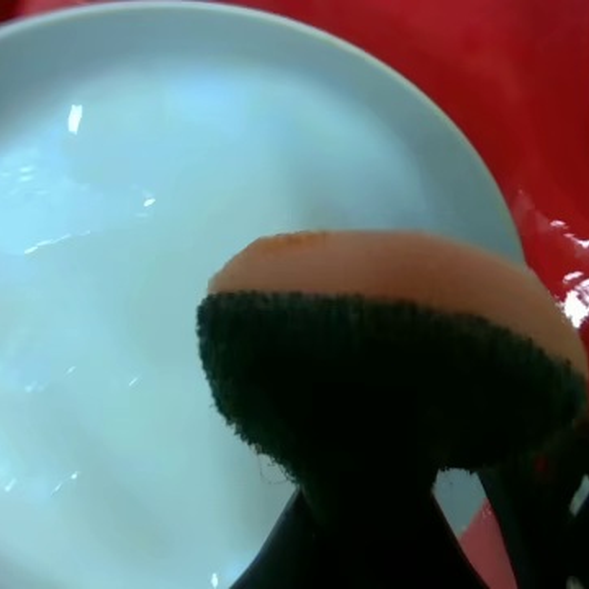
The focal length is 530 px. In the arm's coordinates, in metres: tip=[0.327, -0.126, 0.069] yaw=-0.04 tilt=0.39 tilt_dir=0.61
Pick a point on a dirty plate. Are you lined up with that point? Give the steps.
Dirty plate: pixel (126, 136)
Spot straight below the gripper: (285, 349)
Error right in the image: about -0.042 m
Error up in the image: about 0.062 m
Image right, in the arm's axes = (cos(yaw), sin(yaw)) = (cos(-0.04), sin(-0.04)) = (0.999, -0.040)
Image up, in the arm's axes = (-sin(yaw), cos(yaw)) = (0.040, 0.999)
Move = error right * image right + error up * image up = -0.042 * (0.999, -0.040) + 0.062 * (0.040, 0.999) = (-0.039, 0.064) m
Goal = tip + move = (0.327, -0.126) + (-0.039, 0.064) = (0.288, -0.062) m
Distance to move = sqrt((-0.039)^2 + 0.064^2) = 0.075 m
Lined up (within 0.02 m)? 0.075 >= 0.02, so no
